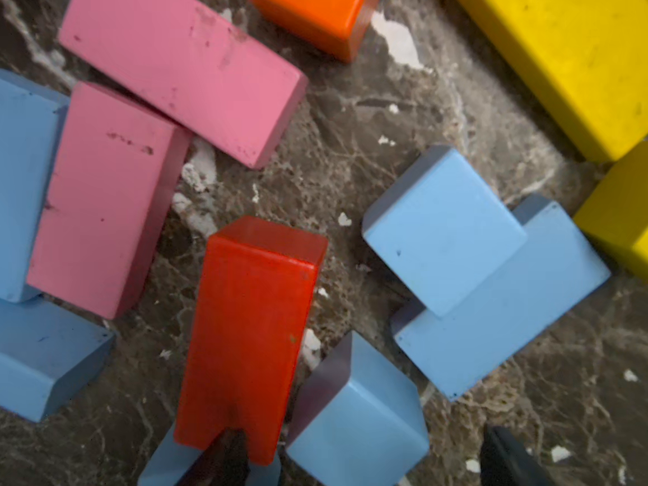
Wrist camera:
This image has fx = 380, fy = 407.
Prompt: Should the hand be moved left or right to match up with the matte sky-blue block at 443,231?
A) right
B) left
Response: A

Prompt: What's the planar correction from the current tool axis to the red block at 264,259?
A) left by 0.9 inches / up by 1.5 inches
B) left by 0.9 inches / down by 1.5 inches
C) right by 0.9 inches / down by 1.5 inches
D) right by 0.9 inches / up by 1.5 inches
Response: A

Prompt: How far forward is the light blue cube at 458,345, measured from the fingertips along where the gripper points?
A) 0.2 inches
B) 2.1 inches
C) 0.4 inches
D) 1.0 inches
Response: D

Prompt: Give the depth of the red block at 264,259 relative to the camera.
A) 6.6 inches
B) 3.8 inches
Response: B

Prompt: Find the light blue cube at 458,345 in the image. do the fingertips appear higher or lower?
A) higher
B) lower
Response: B

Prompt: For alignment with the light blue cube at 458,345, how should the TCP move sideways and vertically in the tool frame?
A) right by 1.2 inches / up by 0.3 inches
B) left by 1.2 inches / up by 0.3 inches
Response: A

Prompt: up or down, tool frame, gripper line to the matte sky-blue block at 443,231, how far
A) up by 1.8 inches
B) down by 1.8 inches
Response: A

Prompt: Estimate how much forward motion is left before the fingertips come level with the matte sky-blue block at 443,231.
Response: 0.8 inches

